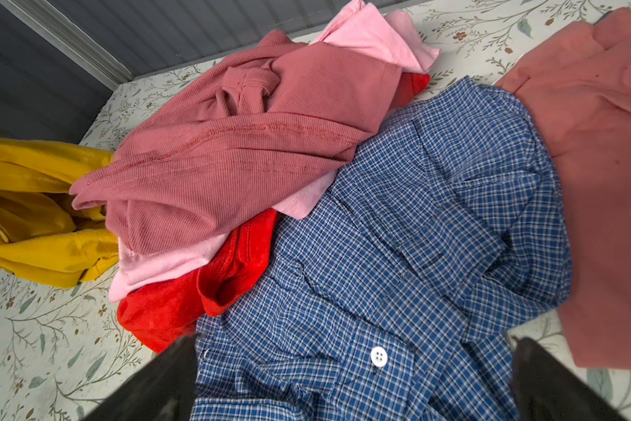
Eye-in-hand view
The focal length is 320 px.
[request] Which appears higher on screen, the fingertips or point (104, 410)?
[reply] the fingertips
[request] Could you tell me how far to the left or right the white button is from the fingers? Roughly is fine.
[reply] 2cm right
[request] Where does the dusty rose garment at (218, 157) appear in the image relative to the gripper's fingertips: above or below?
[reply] above
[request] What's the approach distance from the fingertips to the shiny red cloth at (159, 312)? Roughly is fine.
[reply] approximately 14cm
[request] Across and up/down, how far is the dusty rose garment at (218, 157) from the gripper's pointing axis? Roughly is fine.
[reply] 11cm left / 2cm down
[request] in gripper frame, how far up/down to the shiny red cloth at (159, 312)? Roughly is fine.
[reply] 14cm down
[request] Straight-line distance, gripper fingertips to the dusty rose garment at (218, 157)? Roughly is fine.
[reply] approximately 21cm
